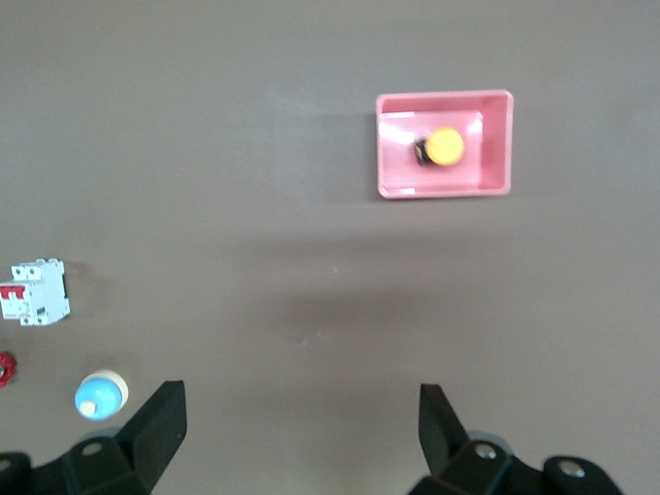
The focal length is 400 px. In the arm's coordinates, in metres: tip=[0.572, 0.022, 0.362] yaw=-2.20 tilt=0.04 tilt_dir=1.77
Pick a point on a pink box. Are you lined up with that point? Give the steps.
Pink box: pixel (480, 113)
Going straight down, the gripper lands at: (328, 254)
Gap right in the image ≈ 0.190 m
Gap up in the image ≈ 0.177 m
Image right, in the arm's axes = (cos(yaw), sin(yaw)) = (cos(-2.20), sin(-2.20)) = (-0.589, -0.808)
Image up, in the arm's axes = (-sin(yaw), cos(yaw)) = (0.808, -0.589)
Move = gap right × image right + gap up × image up = 0.190 × (-0.589, -0.808) + 0.177 × (0.808, -0.589) = (0.031, -0.258) m
Goal = tip + move = (0.572, 0.022) + (0.031, -0.258) = (0.603, -0.236) m
Length of the move = √(0.031² + (-0.258)²) = 0.260 m
Lined up (within 0.02 m)? 0.260 ≥ 0.02, so no
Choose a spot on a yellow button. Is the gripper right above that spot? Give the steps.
Yellow button: pixel (446, 146)
Going straight down, the gripper lands at: (328, 254)
Gap right in the image ≈ 0.128 m
Gap up in the image ≈ 0.129 m
Image right, in the arm's axes = (cos(yaw), sin(yaw)) = (cos(-2.20), sin(-2.20)) = (-0.589, -0.808)
Image up, in the arm's axes = (-sin(yaw), cos(yaw)) = (0.808, -0.589)
Move = gap right × image right + gap up × image up = 0.128 × (-0.589, -0.808) + 0.129 × (0.808, -0.589) = (0.029, -0.179) m
Goal = tip + move = (0.572, 0.022) + (0.029, -0.179) = (0.601, -0.157) m
Length of the move = √(0.029² + (-0.179)²) = 0.181 m
Lined up (within 0.02 m)? 0.181 ≥ 0.02, so no
